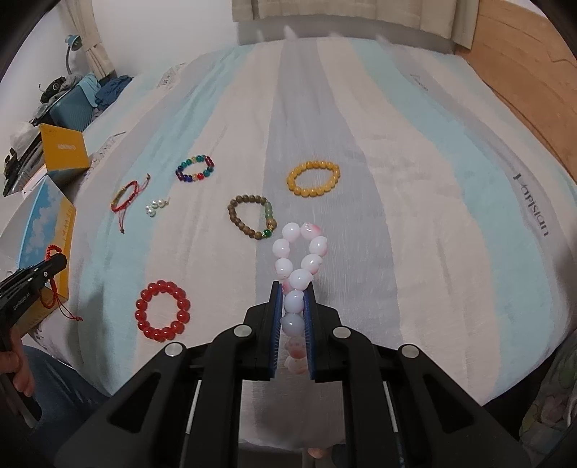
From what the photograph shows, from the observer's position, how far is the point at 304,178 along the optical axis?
29.0 cm

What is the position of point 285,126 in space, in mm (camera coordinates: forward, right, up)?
(369, -17, 196)

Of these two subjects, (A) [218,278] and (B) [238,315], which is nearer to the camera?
(B) [238,315]

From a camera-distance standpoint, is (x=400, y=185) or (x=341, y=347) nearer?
(x=341, y=347)

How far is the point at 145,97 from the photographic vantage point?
2.098 feet

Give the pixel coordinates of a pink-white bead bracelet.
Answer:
[301,252]

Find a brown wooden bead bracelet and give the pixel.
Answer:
(252, 215)

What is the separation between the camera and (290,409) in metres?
0.15

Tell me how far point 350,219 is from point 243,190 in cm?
14.2

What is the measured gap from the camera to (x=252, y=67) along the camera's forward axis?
2.035 feet

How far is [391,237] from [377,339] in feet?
0.38

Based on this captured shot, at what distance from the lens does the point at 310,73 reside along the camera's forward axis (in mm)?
552

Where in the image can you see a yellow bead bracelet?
(312,178)

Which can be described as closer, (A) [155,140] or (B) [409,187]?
(B) [409,187]

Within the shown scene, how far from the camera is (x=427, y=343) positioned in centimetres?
17.3

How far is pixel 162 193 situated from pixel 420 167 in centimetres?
40.4

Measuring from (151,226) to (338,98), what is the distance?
1.520 ft

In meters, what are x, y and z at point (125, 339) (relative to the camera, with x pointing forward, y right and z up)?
(0.185, -0.203, -0.126)

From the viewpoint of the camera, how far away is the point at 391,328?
18.6 centimetres

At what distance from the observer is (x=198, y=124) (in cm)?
41.5
